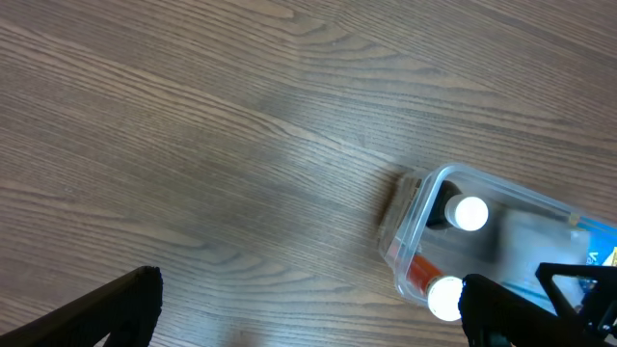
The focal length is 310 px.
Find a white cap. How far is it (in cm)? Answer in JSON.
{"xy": [446, 287], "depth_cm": 24.0}
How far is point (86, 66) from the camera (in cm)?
33.9
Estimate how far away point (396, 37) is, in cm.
36.9
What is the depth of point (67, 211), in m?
0.34
